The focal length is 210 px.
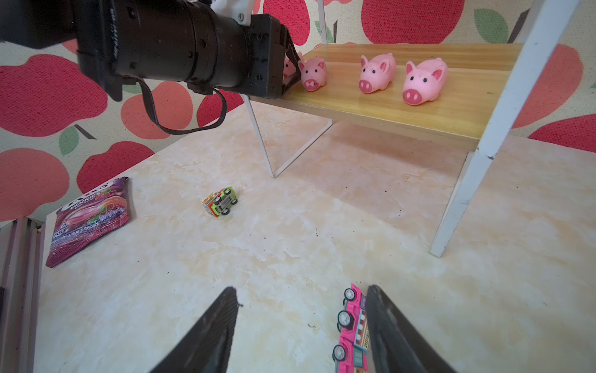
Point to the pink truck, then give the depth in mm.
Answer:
[353,329], 199 mm

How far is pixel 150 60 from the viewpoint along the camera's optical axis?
12.6 cm

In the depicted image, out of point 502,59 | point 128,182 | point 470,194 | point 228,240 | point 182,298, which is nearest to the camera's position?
point 470,194

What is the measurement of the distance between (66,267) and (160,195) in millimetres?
171

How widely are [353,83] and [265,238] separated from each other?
9.34 inches

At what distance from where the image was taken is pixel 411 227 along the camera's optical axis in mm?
288

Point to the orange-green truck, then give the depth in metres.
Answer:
[220, 202], 0.359 metres

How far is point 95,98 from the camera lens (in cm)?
49.6

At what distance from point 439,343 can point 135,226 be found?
0.49 m

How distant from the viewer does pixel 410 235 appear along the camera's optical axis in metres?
0.28

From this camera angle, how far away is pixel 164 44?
12.4 centimetres

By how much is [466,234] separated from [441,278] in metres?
0.07

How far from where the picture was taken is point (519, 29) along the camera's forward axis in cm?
32.4

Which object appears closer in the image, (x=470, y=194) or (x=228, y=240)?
(x=470, y=194)

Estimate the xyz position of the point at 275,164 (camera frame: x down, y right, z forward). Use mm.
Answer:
(-30, -51, 443)

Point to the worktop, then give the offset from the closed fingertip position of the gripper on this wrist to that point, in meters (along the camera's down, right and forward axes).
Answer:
(290,241), offset (0.035, -0.014, 0.214)

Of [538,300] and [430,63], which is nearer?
[430,63]

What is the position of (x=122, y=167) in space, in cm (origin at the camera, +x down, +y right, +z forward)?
(-3.3, -49.7, 58.5)

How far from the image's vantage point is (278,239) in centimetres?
31.5

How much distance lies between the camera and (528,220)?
0.27 metres
